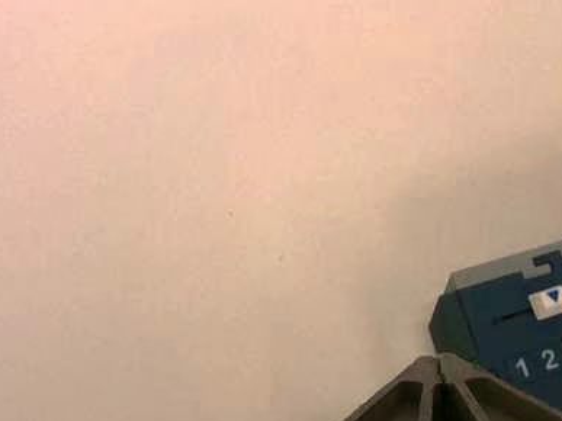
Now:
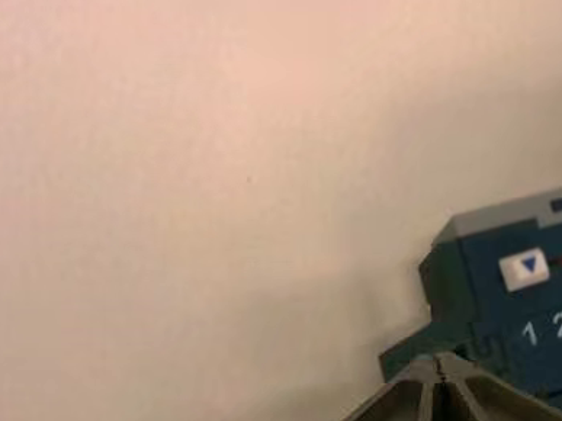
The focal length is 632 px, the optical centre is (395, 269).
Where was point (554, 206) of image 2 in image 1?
[535, 262]
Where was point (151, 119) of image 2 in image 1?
[200, 214]
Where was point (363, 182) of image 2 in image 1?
[378, 257]
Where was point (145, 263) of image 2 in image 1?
[194, 333]
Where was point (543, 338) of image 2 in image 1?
[534, 371]
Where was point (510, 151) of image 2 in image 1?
[503, 226]
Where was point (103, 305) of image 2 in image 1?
[158, 370]
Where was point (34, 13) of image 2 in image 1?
[106, 135]
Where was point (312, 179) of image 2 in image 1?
[335, 257]
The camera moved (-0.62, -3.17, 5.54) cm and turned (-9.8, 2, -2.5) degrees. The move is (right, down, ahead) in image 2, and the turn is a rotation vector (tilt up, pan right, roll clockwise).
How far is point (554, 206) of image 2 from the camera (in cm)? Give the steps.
In image 1: (535, 262)
Lens distortion: small
Corrected for the turn = (535, 262) rotated by (9.8, -2, 2.5) degrees = (517, 159)
Disparity in y = 159 - 206 = -47 px
Pixels from centre = 159 - 269 = -110 px
Depth = (focal length * move down - pixels from centre * move ahead) / disparity = (632 * (-3.17) - (-110) * 5.54) / (-47) = (-2003.44 - (-609.4)) / (-47) = -1394.04 / (-47) = 29.7 cm
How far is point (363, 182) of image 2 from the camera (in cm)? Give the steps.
In image 1: (378, 257)
Lens distortion: small
Corrected for the turn = (378, 257) rotated by (9.8, -2, 2.5) degrees = (358, 146)
Disparity in y = 146 - 182 = -36 px
Pixels from centre = 146 - 269 = -123 px
Depth = (focal length * move down - pixels from centre * move ahead) / disparity = (632 * (-3.17) - (-123) * 5.54) / (-36) = (-2003.44 - (-681.42)) / (-36) = -1322.02 / (-36) = 36.7 cm
